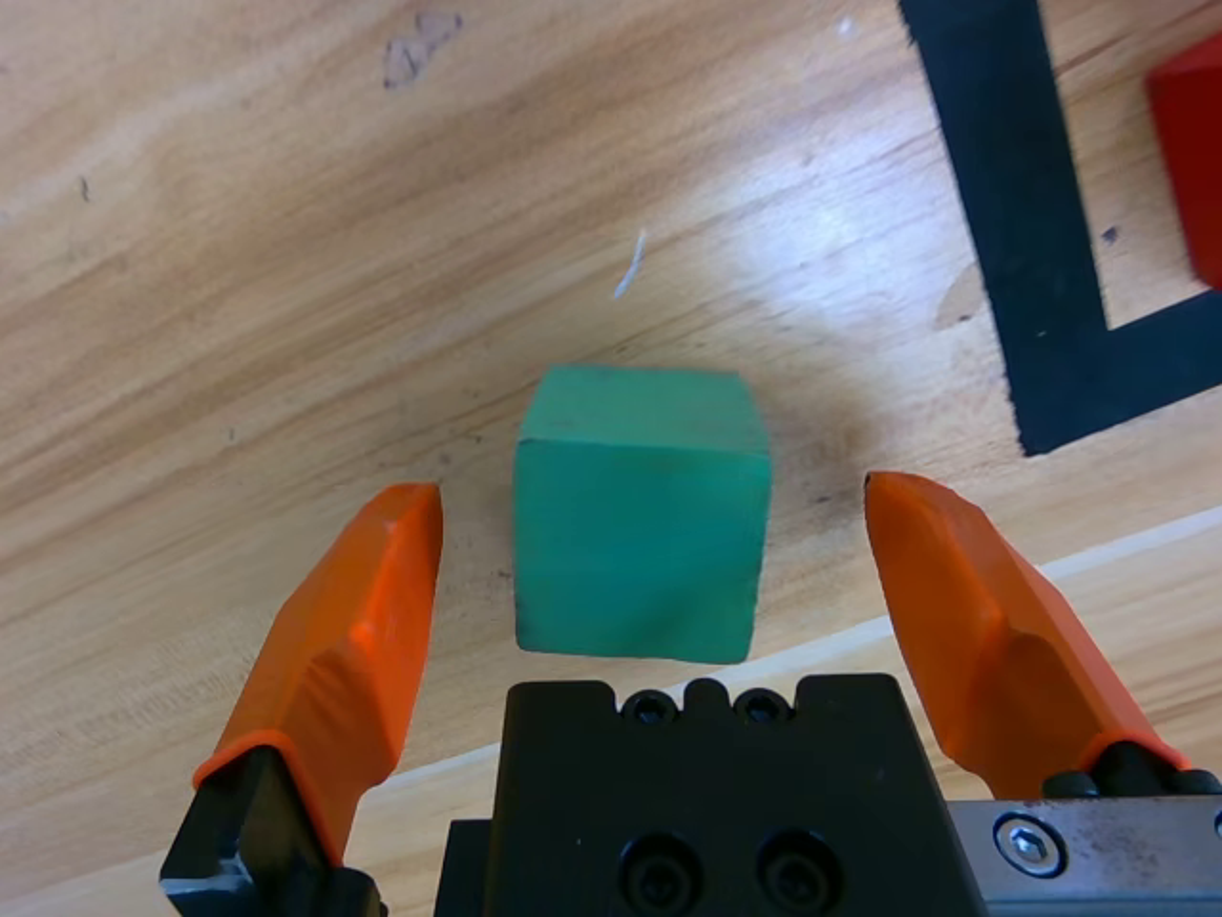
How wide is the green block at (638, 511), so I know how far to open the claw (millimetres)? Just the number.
40

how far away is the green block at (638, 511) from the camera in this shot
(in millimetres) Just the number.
119

